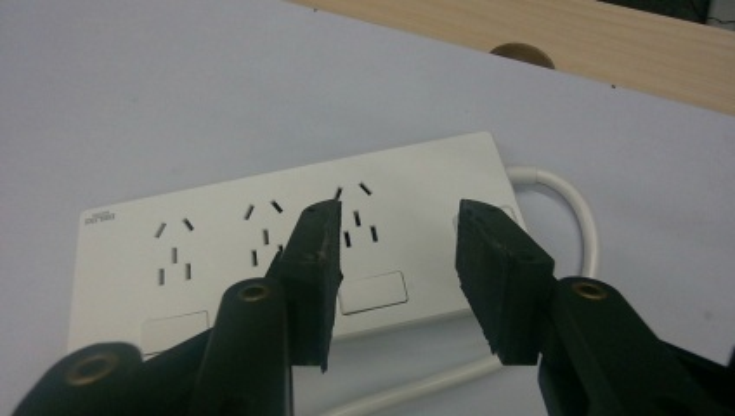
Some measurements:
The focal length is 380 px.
Compared with the power strip near (215, 260), is the point at (70, 45) closer to the camera?
Answer: No.
Depth estimate for the point at (500, 311), please. Answer in centimeters. Roughly is fine. Number only.
Answer: 8
What's the camera depth reading for the point at (96, 82)? Answer in centimeters. Roughly is fine. Number only.
Answer: 25
